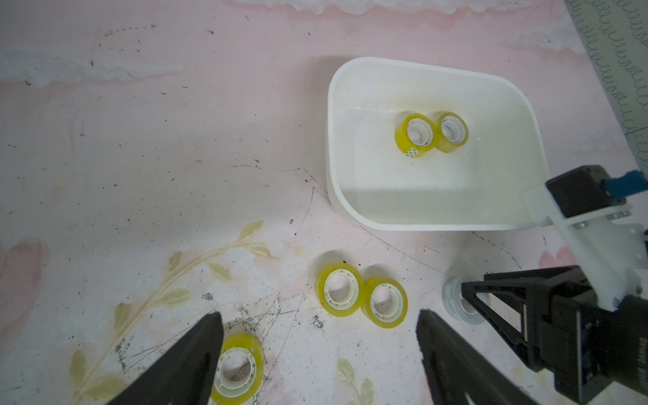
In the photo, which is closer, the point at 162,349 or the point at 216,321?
the point at 216,321

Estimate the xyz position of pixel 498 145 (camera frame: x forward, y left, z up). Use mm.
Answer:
(303, -238, 64)

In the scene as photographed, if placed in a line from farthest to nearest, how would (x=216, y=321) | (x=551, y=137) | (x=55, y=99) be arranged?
(x=551, y=137) > (x=55, y=99) > (x=216, y=321)

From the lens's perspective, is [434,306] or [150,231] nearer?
[150,231]

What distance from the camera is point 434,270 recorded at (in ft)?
0.875

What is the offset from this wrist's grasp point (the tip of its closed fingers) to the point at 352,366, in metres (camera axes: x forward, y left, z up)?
(0.134, -0.032, -0.109)

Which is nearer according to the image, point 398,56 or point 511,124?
point 511,124

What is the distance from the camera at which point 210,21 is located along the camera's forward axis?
277 mm

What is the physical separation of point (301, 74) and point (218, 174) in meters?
0.154

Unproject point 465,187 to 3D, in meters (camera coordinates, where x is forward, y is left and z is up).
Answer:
(0.295, -0.189, 0.012)

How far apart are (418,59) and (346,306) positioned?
1.066 feet

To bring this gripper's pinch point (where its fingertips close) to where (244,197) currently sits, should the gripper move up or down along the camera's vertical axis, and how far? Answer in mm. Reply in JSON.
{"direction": "up", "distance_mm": 50}

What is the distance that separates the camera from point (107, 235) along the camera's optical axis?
21.2 centimetres

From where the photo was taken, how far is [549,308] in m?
0.176

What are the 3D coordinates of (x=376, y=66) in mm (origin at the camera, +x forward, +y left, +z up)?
(236, -58, 127)

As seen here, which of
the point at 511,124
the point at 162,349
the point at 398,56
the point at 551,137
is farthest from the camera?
the point at 551,137

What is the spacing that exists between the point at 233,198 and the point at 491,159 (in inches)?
13.15

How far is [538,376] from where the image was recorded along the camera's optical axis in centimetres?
26.4

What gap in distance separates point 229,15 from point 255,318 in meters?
0.332

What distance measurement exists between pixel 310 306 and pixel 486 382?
0.190m

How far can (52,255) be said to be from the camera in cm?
20.1

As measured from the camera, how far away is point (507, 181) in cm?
28.9

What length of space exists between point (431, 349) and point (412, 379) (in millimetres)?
204

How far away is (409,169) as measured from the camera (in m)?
0.285

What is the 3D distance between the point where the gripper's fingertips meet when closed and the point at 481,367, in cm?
5.5

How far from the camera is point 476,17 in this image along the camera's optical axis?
36.7cm

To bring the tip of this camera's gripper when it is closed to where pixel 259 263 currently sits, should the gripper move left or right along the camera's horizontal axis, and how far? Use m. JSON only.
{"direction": "left", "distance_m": 0.062}
